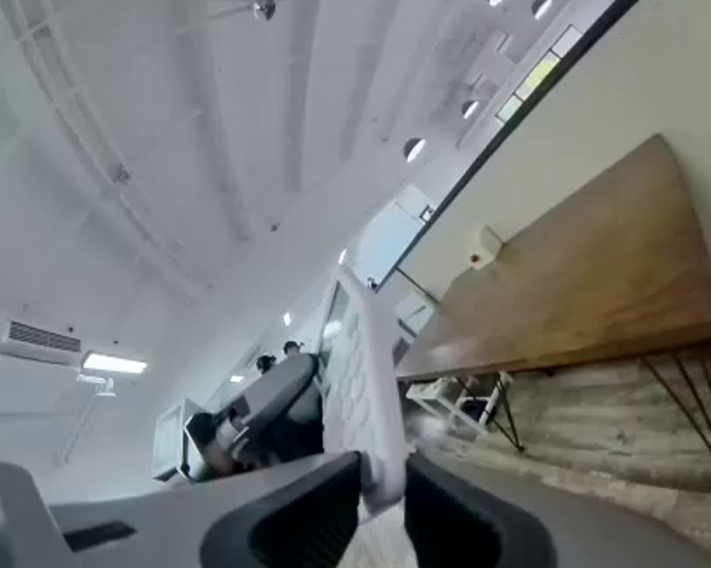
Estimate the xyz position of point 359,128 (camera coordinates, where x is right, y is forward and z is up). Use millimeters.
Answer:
(33, 4717, 2957)

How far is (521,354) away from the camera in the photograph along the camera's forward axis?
380 millimetres

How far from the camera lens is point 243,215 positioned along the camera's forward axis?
14.144ft

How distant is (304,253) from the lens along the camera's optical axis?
17.106 feet

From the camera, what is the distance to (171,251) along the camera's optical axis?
353.2 cm

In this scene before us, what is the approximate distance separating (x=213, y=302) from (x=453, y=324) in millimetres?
4867

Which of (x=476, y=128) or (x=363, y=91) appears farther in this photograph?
(x=476, y=128)

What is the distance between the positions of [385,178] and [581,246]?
18.869 feet

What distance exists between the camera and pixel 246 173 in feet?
12.386

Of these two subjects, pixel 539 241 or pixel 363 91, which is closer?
pixel 539 241

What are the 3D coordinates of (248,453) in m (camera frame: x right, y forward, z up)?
(-0.094, 0.189, -0.140)

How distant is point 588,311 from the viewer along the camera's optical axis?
0.299 meters

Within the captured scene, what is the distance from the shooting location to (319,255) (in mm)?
5370

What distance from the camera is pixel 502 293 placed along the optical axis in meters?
0.630

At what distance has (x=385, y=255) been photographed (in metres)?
5.948

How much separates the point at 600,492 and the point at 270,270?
5253 mm

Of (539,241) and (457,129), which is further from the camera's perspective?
(457,129)

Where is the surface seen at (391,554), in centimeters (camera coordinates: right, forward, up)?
(16.9, 107.1, -160.1)

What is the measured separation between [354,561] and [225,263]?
4792 mm

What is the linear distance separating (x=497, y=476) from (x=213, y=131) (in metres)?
3.876

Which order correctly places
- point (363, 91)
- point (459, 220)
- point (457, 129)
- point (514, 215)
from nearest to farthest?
point (514, 215) → point (459, 220) → point (363, 91) → point (457, 129)

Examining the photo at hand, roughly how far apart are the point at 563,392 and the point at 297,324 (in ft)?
16.276

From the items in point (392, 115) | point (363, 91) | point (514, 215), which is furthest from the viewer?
point (392, 115)
